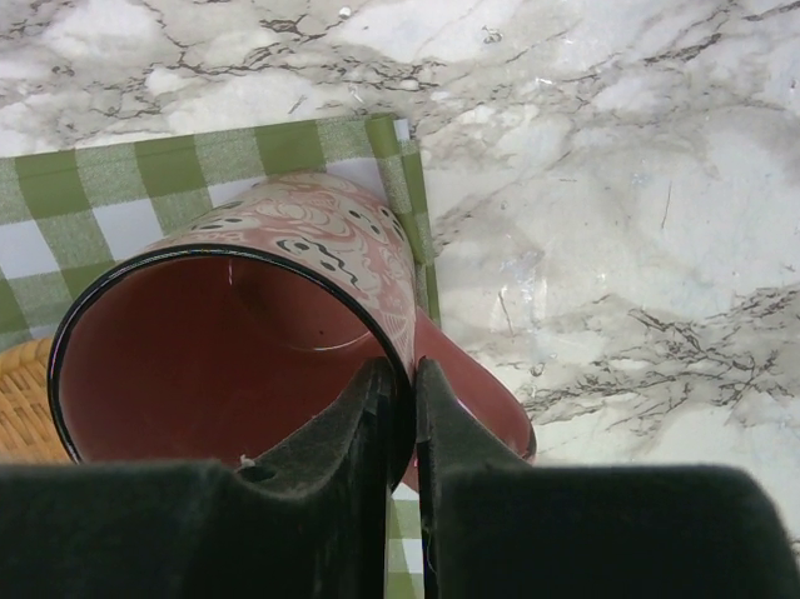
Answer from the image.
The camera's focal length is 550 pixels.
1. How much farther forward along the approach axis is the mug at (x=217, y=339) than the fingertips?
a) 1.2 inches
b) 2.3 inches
a) 1.2 inches
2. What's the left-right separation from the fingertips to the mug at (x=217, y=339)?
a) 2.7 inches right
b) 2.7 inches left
b) 2.7 inches left
